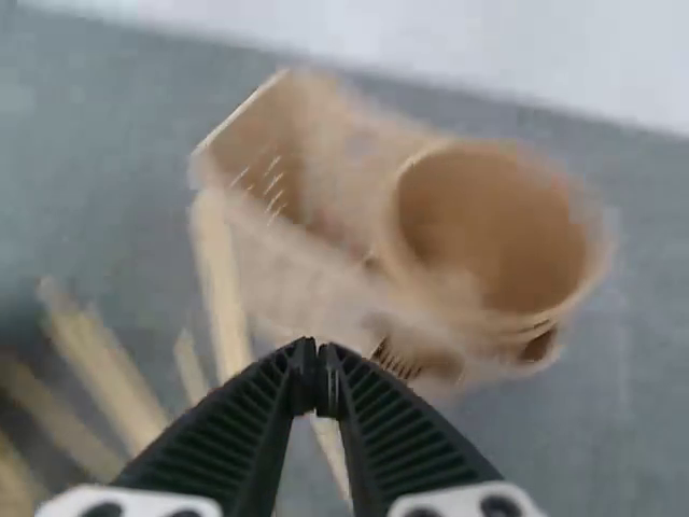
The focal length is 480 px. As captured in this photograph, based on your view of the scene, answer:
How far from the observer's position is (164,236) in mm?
332

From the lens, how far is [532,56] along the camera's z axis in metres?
0.42

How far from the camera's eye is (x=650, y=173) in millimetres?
418

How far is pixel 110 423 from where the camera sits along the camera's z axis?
0.28 meters

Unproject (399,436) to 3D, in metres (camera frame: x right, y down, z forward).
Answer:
(0.008, 0.034, 0.092)

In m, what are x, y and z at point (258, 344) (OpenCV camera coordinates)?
(-0.062, 0.054, 0.309)

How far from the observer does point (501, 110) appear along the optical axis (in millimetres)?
428

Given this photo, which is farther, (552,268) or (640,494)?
(640,494)

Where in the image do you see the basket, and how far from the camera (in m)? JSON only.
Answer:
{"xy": [292, 206], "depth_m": 0.287}

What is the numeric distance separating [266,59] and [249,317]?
23.2cm

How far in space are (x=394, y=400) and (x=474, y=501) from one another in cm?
3.2

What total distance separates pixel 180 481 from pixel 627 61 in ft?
1.51

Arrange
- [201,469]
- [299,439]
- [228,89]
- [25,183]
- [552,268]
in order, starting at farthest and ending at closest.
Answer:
1. [228,89]
2. [25,183]
3. [299,439]
4. [552,268]
5. [201,469]

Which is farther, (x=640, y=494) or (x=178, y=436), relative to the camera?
(x=640, y=494)

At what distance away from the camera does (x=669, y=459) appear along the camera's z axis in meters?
0.32

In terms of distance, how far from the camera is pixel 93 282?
31.2cm

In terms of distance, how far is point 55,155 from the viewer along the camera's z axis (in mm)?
347

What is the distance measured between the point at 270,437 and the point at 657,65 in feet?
1.49
